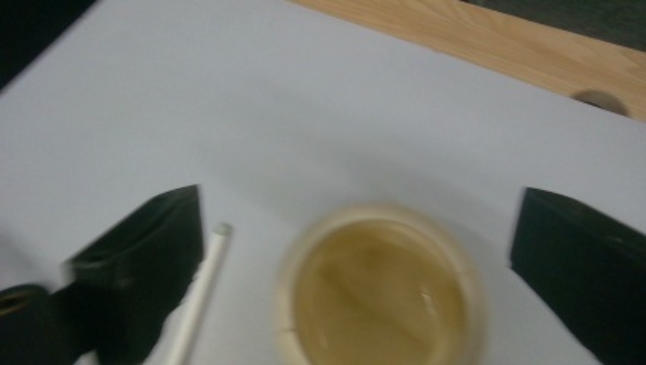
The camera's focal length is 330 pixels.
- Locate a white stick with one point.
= x=200, y=300
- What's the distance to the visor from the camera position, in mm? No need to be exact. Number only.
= not in view
